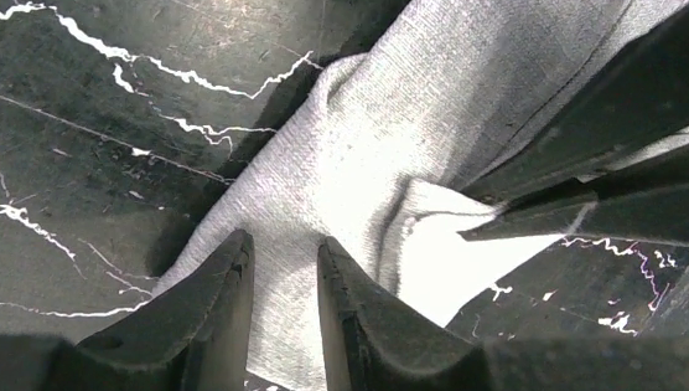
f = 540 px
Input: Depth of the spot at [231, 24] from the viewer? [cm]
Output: 13.3 centimeters
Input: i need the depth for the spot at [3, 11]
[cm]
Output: 10.8 centimeters
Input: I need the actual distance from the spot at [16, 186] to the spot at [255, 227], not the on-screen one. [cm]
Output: 6.4 centimeters
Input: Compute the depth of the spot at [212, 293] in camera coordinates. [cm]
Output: 9.6 centimeters
